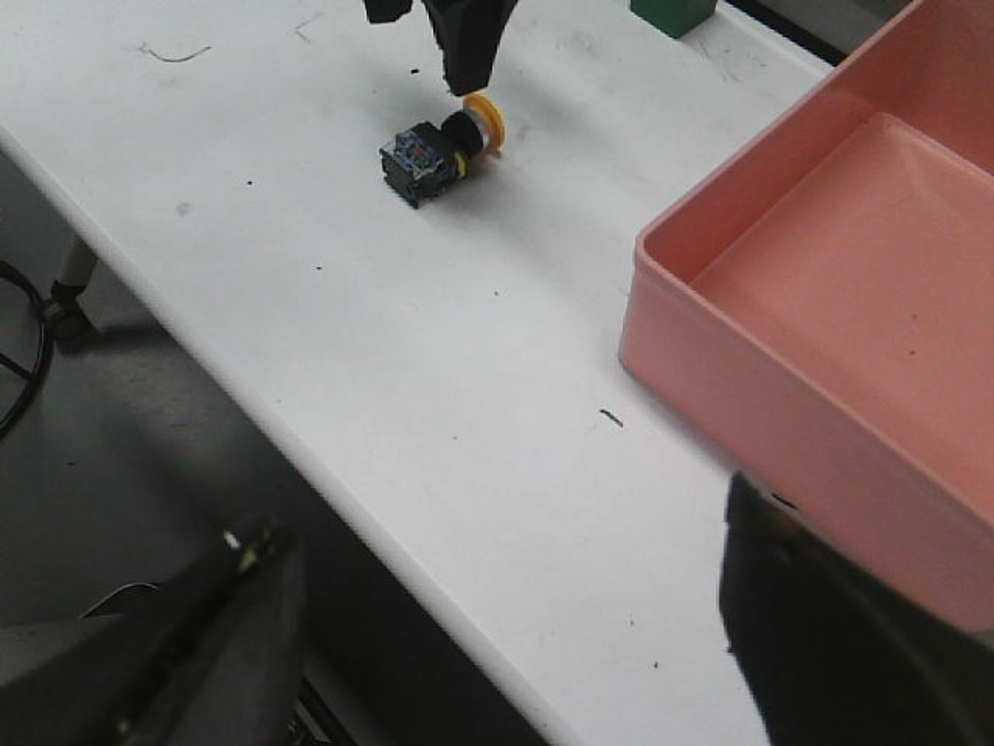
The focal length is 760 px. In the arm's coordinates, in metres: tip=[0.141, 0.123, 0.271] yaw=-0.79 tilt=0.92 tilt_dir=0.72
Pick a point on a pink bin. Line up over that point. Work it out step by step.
Pink bin: at (813, 302)
Where the gripper would land: (467, 744)
Error right in the picture ≈ 0.204 m
Error up in the picture ≈ 0.231 m
Picture right, in the arm's axes = (cos(yaw), sin(yaw)) = (cos(-0.79), sin(-0.79)) = (0.704, -0.710)
Picture up, in the arm's axes = (-sin(yaw), cos(yaw)) = (0.710, 0.704)
Move = error right × picture right + error up × picture up = 0.204 × (0.704, -0.710) + 0.231 × (0.710, 0.704) = (0.308, 0.018) m
Goal = tip + move = (0.141, 0.123) + (0.308, 0.018) = (0.449, 0.141) m
Distance to move = √(0.308² + 0.018²) = 0.309 m
Lined up already (within 0.02 m)? 0.309 ≥ 0.02, so no
